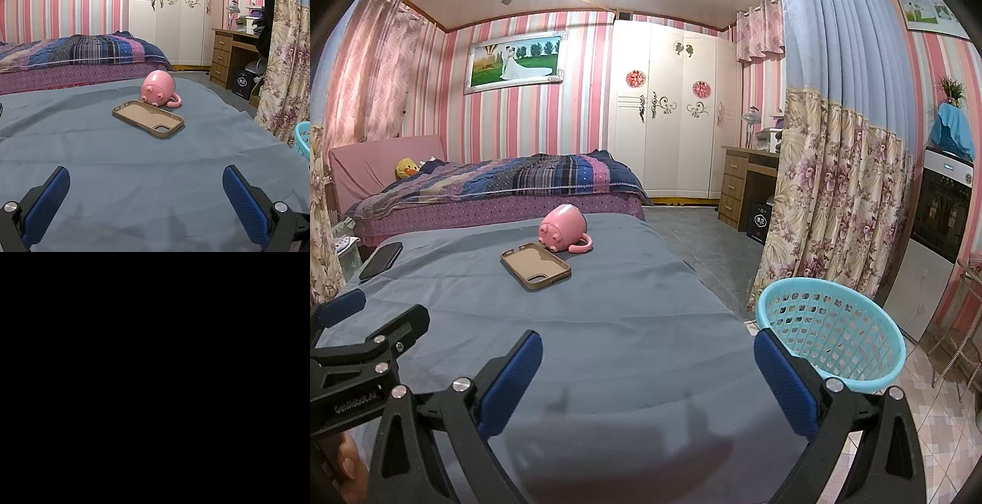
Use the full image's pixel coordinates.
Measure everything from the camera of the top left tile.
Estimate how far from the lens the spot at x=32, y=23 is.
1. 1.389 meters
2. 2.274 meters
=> 2
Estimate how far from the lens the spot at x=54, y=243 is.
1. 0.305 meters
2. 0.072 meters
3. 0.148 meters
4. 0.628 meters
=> 3
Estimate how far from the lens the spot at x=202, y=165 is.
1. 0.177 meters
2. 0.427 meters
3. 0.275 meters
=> 3
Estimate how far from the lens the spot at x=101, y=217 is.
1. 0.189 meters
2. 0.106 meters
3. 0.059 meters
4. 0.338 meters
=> 1
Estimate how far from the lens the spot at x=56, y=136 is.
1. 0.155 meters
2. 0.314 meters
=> 2
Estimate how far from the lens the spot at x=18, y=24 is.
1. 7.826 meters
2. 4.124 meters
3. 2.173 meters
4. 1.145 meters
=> 3
